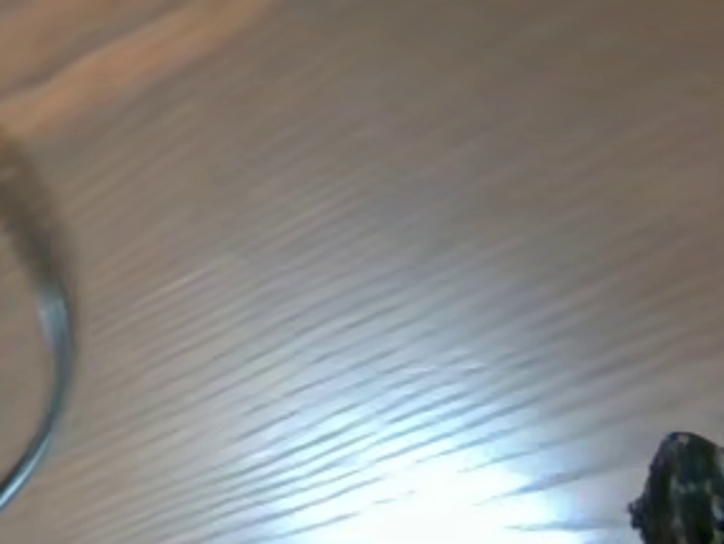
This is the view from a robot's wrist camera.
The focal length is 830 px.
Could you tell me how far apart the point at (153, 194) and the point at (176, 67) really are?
4.0 cm
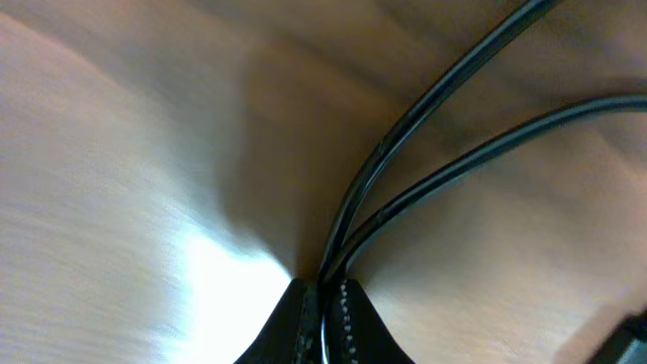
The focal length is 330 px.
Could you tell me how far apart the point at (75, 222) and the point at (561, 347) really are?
15.1 cm
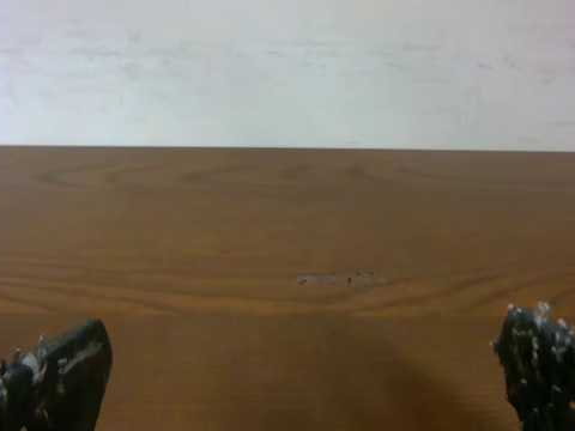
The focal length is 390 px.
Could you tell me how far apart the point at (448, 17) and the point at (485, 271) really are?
35.2 cm
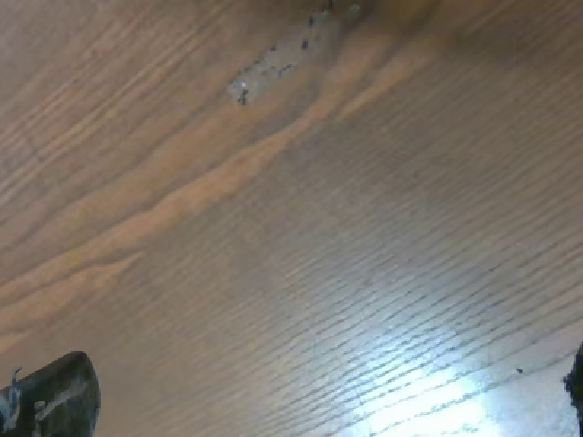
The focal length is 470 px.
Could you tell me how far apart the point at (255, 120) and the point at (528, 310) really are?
17.5 cm
